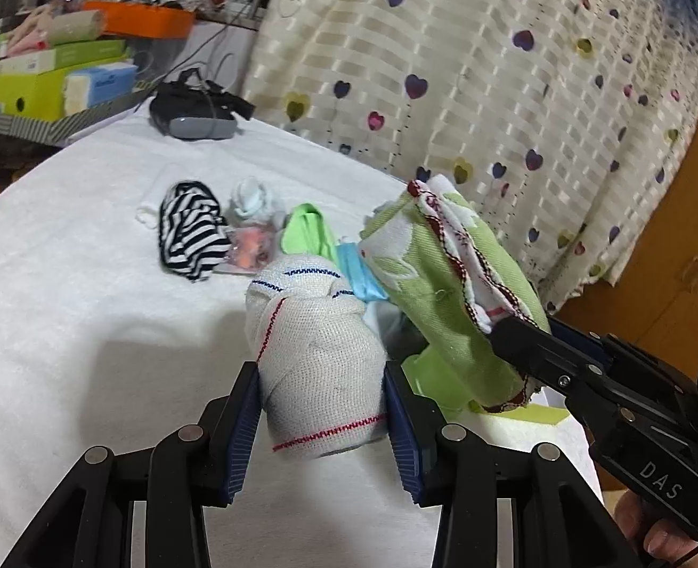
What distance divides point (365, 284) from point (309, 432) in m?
0.200

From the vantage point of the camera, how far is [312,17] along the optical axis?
521mm

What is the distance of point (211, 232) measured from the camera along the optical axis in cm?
23.6

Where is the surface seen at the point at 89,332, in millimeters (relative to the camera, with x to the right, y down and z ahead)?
(-173, 33, 168)

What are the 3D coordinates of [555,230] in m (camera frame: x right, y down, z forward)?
(0.699, -0.178, 0.939)

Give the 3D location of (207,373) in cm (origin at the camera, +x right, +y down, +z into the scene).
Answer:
(-9.2, 5.9, 19.6)

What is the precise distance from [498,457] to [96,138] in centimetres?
53.2

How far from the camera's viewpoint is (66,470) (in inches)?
4.11

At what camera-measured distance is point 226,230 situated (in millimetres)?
269

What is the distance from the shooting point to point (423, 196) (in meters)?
0.131

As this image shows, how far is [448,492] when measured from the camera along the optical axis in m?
0.064

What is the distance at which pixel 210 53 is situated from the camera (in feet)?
2.095

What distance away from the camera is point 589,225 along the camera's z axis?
89.0cm

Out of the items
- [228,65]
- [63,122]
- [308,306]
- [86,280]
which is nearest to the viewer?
[308,306]

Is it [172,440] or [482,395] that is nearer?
[172,440]

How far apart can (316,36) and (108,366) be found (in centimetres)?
74.1

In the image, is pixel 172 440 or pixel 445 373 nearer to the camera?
pixel 172 440

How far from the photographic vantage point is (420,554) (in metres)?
0.159

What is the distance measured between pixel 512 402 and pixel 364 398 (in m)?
0.084

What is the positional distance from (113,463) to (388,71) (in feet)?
2.757

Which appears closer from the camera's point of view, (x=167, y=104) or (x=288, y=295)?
(x=288, y=295)

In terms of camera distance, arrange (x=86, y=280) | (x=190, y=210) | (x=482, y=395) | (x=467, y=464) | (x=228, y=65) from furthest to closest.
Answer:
(x=228, y=65) → (x=190, y=210) → (x=86, y=280) → (x=482, y=395) → (x=467, y=464)

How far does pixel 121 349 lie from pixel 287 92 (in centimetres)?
67.8
